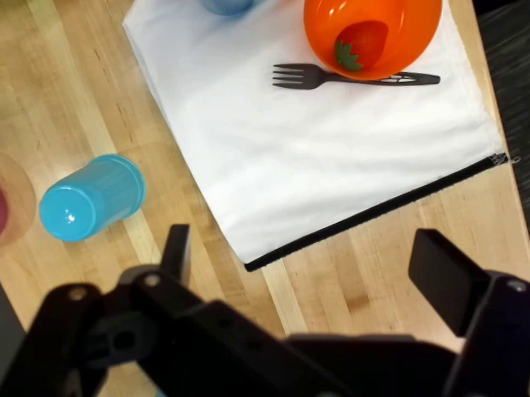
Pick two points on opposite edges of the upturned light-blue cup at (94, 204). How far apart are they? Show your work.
Physical span ~ 6.1 cm
Opposite edges: (77, 170), (106, 227)
Apparent span = sqrt((106 - 77)**2 + (227 - 170)**2) = 64 px
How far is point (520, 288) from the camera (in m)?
0.114
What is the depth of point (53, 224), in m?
0.347
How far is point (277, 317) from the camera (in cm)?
47.5
